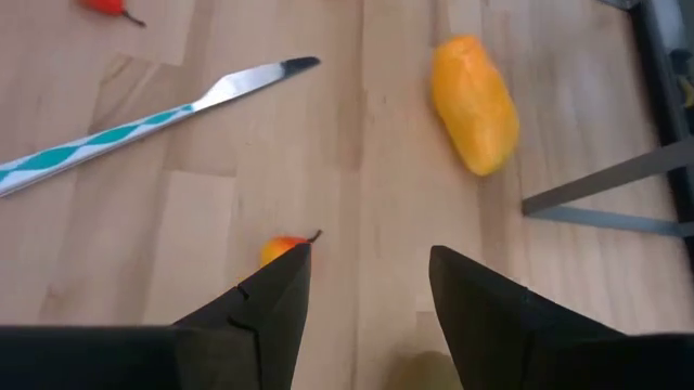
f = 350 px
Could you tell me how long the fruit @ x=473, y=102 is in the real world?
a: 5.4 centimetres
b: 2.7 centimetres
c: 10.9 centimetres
c
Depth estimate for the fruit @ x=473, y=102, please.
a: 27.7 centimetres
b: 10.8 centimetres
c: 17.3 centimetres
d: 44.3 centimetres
a
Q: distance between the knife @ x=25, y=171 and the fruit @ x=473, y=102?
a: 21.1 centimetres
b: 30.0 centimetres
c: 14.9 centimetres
b
